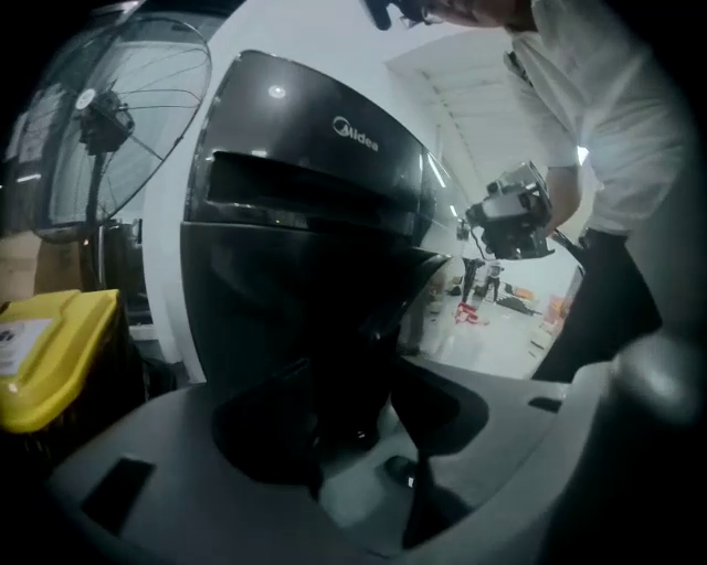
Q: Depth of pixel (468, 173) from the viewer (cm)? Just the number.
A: 274
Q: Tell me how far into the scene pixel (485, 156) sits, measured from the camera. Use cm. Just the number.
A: 213
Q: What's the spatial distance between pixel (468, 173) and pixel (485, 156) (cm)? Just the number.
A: 61
